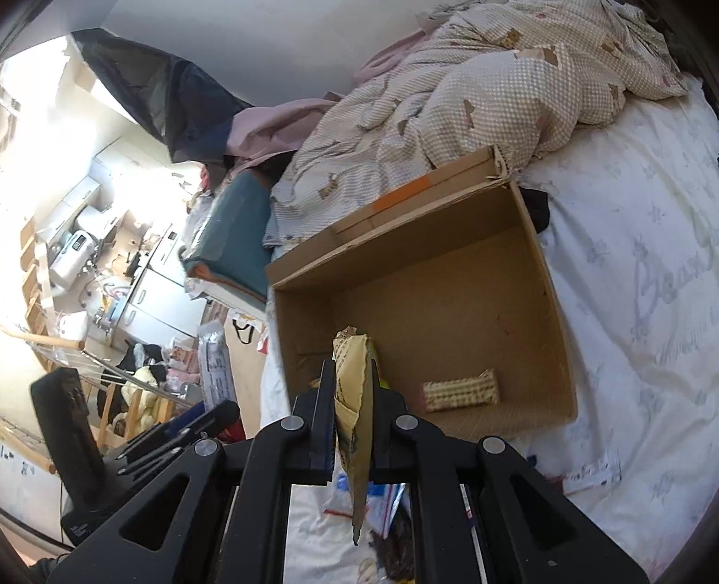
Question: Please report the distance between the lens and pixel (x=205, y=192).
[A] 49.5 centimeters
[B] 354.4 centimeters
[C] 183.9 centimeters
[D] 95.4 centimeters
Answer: [D] 95.4 centimeters

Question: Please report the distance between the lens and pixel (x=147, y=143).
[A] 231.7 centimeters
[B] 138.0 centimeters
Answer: [A] 231.7 centimeters

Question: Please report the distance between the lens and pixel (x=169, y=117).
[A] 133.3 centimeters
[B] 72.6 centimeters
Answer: [B] 72.6 centimeters

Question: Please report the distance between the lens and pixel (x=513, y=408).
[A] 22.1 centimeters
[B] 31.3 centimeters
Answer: [A] 22.1 centimeters

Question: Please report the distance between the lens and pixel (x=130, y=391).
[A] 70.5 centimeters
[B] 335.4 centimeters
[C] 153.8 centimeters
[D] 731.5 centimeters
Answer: [C] 153.8 centimeters

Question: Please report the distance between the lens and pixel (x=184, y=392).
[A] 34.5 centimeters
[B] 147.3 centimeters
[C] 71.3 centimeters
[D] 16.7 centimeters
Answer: [B] 147.3 centimeters

